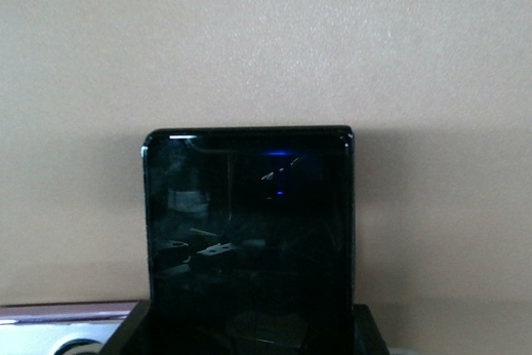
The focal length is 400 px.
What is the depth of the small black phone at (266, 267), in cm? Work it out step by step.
Real span ≈ 7.0 cm
Opposite edges: (149, 267), (353, 267)
Span in pixels = 353 - 149 = 204 px
Depth = focal length × real span / span in pixels = 400 × 7.0 / 204 = 13.7 cm
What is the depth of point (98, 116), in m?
0.156
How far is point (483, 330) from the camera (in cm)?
15.7
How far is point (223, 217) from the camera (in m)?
0.133
